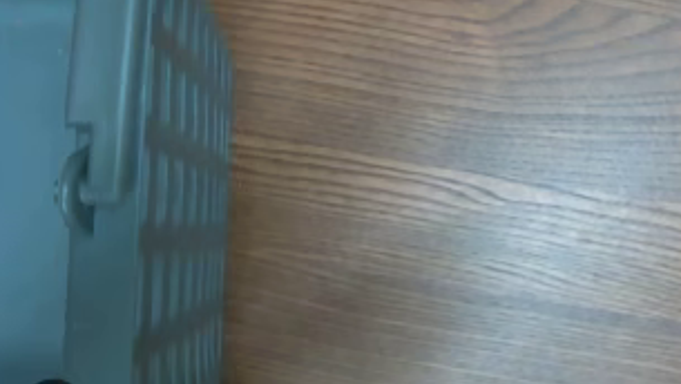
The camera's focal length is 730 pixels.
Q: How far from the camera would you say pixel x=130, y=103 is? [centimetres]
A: About 18.3 centimetres.
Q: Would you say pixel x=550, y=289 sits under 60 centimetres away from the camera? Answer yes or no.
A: Yes.
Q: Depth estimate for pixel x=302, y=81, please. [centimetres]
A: About 46.4 centimetres.
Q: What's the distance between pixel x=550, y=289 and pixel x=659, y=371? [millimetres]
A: About 86 millimetres.
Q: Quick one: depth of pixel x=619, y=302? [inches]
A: About 17.2 inches.
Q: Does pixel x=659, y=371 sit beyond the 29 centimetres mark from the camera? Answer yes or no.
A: Yes.
